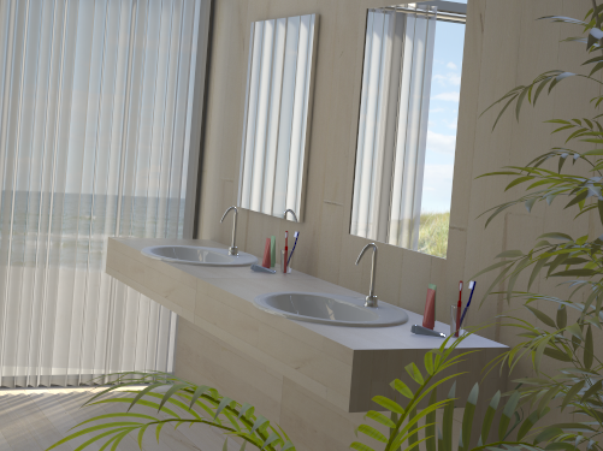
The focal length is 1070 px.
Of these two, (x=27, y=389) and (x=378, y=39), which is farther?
(x=27, y=389)

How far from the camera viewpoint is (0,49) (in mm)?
4880

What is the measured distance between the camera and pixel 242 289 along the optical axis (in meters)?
3.88

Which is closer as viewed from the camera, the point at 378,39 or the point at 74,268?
the point at 378,39

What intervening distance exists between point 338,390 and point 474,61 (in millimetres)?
1140

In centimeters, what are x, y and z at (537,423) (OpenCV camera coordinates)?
(67, 56, 312)

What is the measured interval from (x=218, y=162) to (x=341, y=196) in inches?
50.5

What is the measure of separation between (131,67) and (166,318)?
1271 mm

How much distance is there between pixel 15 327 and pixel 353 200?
75.3 inches

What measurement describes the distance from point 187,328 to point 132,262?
0.61 metres

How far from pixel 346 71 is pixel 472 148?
2.98 ft

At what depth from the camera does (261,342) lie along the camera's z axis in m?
3.53

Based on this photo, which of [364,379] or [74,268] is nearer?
[364,379]

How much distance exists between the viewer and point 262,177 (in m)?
4.77

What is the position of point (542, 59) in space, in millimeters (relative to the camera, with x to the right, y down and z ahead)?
(701, -485, 3120)

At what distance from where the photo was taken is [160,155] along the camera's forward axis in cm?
526

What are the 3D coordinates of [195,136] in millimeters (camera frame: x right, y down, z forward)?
(-535, -450, 5342)

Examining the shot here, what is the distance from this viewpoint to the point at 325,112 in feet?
14.1

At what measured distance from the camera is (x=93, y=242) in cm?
522

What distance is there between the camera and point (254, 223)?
489 cm

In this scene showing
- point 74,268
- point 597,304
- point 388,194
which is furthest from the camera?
point 74,268

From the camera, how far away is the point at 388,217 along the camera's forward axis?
3.87 m

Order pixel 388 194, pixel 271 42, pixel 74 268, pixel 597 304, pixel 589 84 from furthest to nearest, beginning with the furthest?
1. pixel 74 268
2. pixel 271 42
3. pixel 388 194
4. pixel 589 84
5. pixel 597 304
